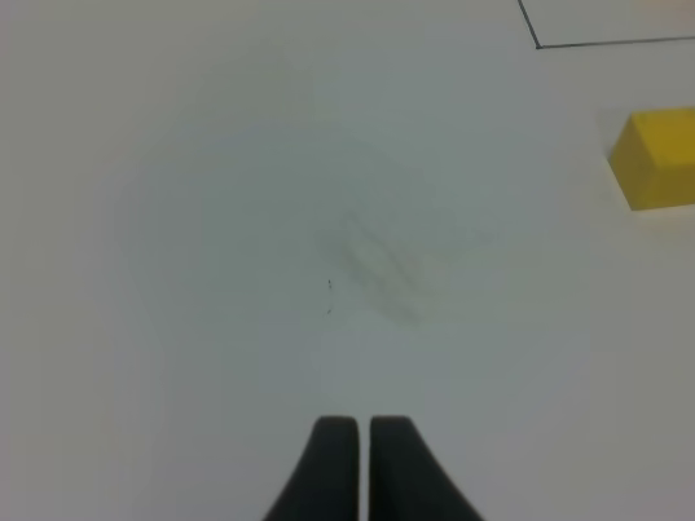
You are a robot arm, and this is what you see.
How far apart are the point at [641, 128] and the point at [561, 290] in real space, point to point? 9.1 centimeters.
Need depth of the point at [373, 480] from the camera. 10.0 centimeters.
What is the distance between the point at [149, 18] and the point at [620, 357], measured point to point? 31.9 centimeters.
